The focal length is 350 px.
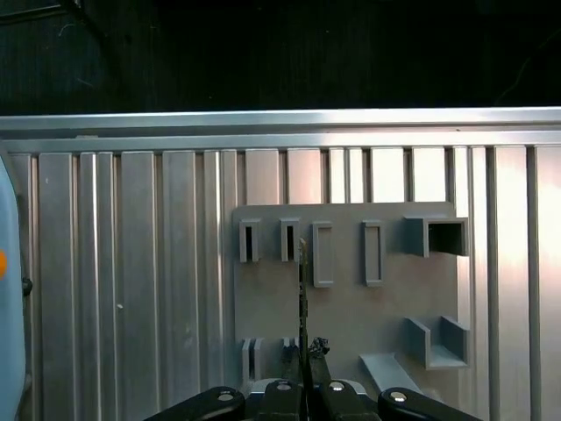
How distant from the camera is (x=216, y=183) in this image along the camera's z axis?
33.0 cm

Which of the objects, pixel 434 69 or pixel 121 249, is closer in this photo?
pixel 121 249

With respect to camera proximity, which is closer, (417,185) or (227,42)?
(417,185)

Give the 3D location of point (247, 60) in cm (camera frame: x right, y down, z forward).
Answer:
(-10.2, -50.2, 112.1)

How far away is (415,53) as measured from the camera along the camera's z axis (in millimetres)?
1117

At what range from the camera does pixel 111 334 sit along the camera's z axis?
0.330 m

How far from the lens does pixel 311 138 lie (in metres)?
0.329

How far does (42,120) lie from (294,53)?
0.946 m

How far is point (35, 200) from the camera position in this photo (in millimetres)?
328

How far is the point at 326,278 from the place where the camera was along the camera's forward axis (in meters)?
0.315

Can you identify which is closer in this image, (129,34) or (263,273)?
(263,273)

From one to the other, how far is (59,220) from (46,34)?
1.149 m

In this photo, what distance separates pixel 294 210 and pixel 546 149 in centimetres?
25.0

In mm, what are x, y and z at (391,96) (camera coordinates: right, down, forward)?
(361, -384, 1115)

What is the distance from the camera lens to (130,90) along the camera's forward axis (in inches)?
44.34

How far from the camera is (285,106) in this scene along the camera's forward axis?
3.668 ft

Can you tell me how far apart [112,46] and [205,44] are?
30.7 centimetres

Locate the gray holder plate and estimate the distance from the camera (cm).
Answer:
(351, 307), 32.4 cm
